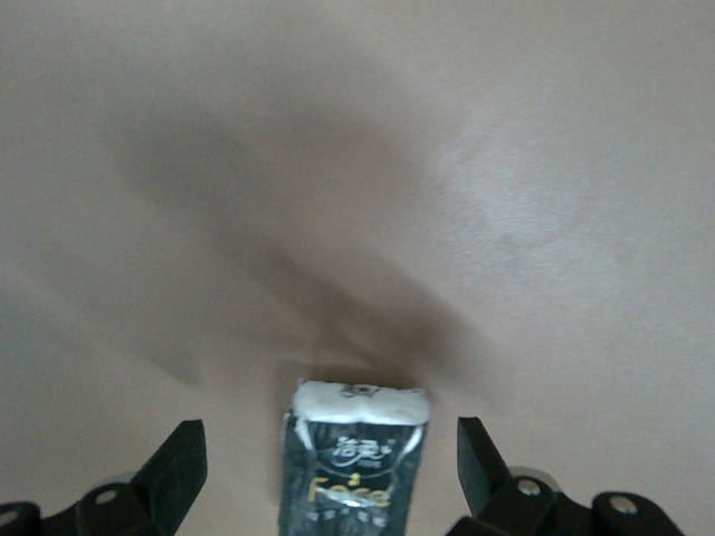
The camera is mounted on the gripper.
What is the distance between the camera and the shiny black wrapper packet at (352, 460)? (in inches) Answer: around 6.3 inches
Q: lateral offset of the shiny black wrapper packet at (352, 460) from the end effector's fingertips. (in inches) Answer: right by 0.3 inches
